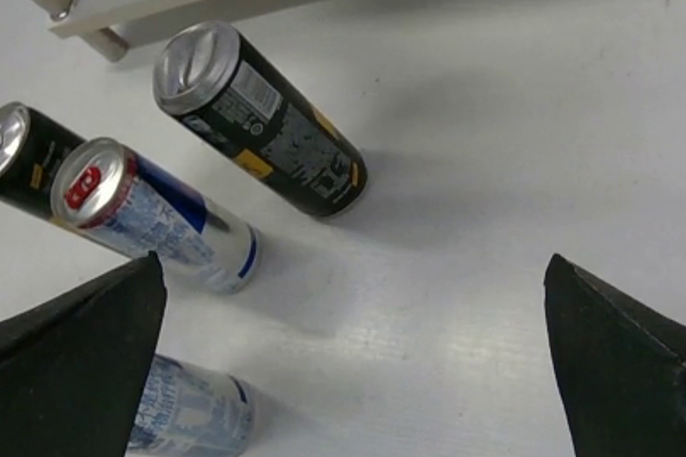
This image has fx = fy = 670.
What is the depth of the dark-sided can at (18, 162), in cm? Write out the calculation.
Physical span ≈ 5.4 cm
Opposite edges: (1, 200), (40, 114)
Span in pixels = sqrt((40 - 1)^2 + (200 - 114)^2) = 94 px
Depth = focal length * physical span / span in pixels = 670 * 5.4 / 94 = 38.5 cm
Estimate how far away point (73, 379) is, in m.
0.11
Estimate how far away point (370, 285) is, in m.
0.41
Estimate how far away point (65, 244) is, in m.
0.54
